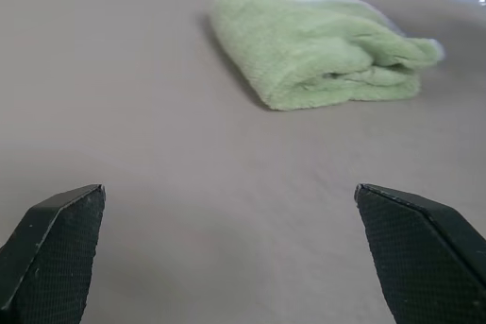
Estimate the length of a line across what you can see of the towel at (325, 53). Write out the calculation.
True size ~ 16.5 cm
Edge pixels: (221, 43), (433, 65)
Apparent size = sqrt((433 - 221)**2 + (65 - 43)**2) = 213 px
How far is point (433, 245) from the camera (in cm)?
6.9
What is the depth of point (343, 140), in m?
0.255
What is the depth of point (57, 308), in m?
0.070
